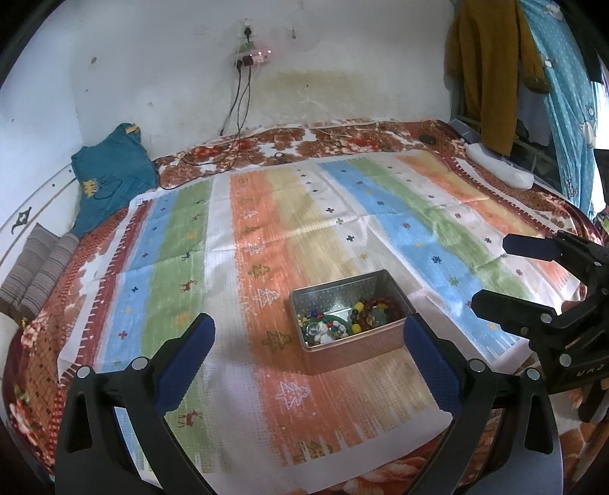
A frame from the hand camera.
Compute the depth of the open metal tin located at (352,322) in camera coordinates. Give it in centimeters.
About 31.7 cm
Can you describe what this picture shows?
Black robot grippers reach over a bed covered with a colourful striped cloth, on which sits an open metal container holding beads or similar small colourful items.
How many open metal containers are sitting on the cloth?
There is one open metal container on the cloth.
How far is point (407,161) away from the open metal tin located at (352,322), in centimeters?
About 77.1 cm
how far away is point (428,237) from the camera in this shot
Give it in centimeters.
About 46.9 cm
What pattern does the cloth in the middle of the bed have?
It has wide stripes in colours such as blue, green, orange and white, with small star-like motifs.
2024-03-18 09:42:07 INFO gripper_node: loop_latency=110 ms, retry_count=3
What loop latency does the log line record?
The log line records a loop latency of 110 ms.
